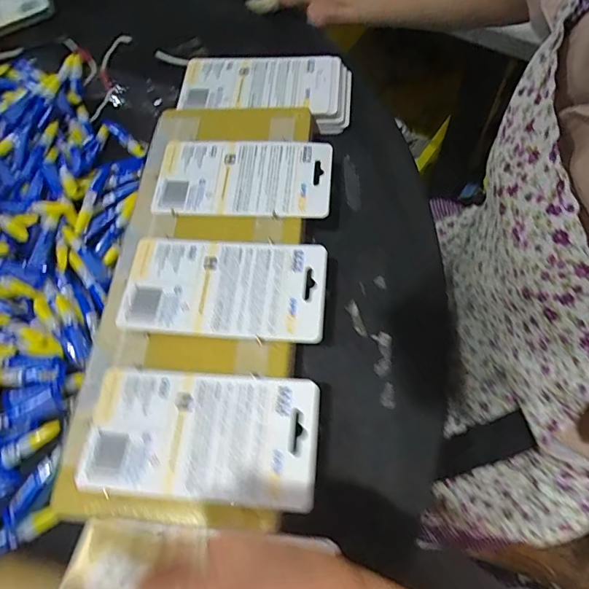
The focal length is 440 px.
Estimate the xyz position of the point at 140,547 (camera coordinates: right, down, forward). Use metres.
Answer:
(-0.065, 0.106, 0.182)

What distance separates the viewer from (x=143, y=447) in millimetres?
325

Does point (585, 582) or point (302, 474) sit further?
point (585, 582)

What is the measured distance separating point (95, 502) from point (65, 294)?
0.201m

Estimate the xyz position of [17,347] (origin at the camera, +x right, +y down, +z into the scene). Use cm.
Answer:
(-25.7, 4.9, 40.4)

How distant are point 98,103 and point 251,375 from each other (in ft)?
1.425

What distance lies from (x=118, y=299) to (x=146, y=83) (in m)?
0.337

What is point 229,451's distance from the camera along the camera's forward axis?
31.7cm

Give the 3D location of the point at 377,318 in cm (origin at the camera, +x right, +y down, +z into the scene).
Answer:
(7.5, 2.1, 39.1)

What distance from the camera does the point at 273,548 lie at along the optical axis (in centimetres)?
18.3

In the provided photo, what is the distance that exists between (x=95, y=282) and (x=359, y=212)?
0.273 m

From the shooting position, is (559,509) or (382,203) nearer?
(559,509)

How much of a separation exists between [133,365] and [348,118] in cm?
34.6

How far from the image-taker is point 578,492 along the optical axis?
31.1 cm

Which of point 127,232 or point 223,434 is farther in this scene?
point 127,232

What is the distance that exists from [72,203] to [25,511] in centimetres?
29.5

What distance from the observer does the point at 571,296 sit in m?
0.206

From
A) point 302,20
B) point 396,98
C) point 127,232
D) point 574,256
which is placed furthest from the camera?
point 396,98

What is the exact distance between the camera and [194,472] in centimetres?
31.4

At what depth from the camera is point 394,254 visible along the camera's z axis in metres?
0.422

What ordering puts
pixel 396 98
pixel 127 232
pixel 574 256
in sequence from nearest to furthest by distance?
pixel 574 256, pixel 127 232, pixel 396 98

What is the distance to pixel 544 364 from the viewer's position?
248mm

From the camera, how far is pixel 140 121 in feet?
1.848
